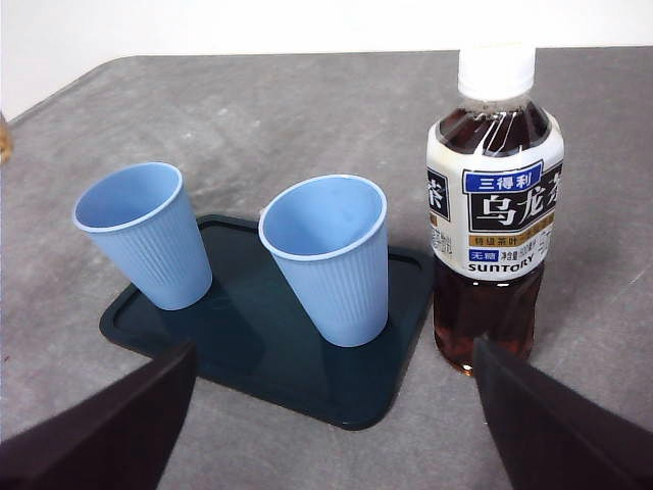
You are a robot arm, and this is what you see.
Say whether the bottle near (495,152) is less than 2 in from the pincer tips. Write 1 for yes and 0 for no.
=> 0
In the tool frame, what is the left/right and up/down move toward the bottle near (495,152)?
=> right: 2.7 in / up: 1.5 in
